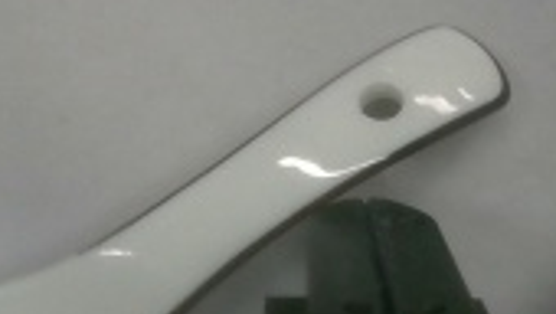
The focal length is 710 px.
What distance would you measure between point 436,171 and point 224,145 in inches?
1.36

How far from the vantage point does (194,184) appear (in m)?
0.114

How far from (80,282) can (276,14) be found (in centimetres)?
5.3

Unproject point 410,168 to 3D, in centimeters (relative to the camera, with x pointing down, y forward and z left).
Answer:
(0.2, 11.3, -2.1)

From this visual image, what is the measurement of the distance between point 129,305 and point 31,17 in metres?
0.055

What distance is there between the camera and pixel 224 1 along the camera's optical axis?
0.389 feet

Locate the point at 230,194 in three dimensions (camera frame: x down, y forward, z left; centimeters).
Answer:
(0.6, 10.7, 0.7)

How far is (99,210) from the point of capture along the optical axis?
11.7cm

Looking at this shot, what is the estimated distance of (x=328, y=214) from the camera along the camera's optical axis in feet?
0.309

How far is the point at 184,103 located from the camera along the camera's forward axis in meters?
0.117

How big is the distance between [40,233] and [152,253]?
0.030 m

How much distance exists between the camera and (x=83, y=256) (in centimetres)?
11.2

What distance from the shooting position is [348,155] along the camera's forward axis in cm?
9.6

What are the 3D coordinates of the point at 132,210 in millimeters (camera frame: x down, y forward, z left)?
(9, 116, 24)

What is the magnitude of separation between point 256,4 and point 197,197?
33 millimetres

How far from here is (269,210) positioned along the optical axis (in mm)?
95

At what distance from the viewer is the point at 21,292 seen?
101 millimetres

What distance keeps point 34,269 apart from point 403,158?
0.063 meters
